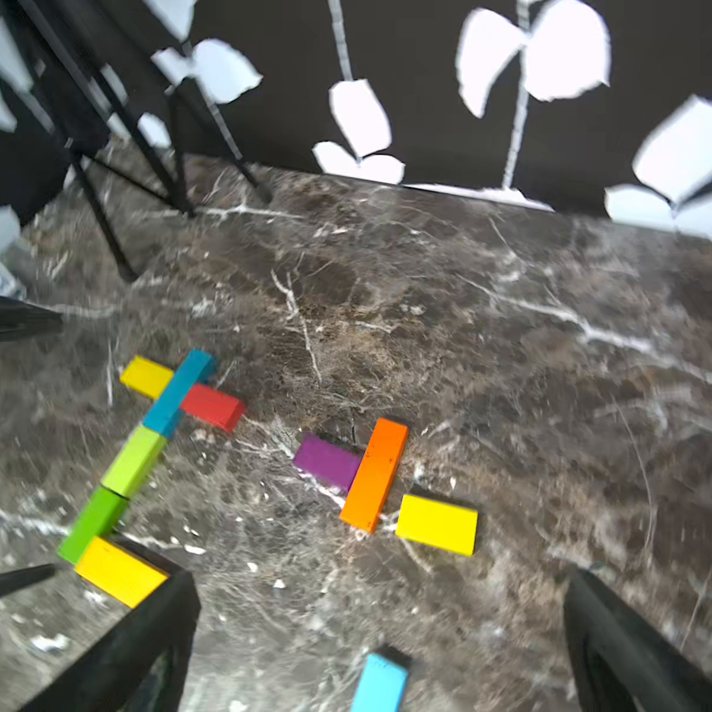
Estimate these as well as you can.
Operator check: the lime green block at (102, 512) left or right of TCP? Left
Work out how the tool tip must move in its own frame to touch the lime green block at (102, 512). Left 25.1 cm, then down 19.0 cm, then forward 20.8 cm
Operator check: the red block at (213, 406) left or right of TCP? Left
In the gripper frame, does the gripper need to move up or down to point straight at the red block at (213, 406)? Down
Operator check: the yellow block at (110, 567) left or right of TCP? Left
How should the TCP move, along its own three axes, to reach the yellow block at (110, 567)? Left 22.7 cm, then down 21.0 cm, then forward 17.0 cm
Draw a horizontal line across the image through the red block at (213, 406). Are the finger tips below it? Yes
